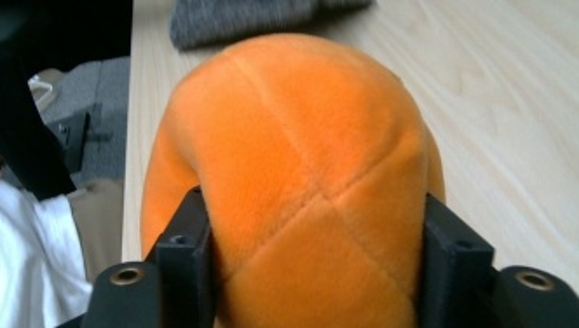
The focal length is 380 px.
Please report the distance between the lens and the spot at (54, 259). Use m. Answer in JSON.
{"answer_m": 0.301}
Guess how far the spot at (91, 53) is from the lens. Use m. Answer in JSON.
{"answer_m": 1.316}
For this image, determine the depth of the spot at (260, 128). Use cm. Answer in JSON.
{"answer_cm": 7.7}
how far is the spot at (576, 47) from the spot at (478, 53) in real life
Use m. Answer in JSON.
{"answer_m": 0.059}
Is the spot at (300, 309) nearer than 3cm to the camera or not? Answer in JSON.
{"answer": false}
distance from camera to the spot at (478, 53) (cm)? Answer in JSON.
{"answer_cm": 28.3}
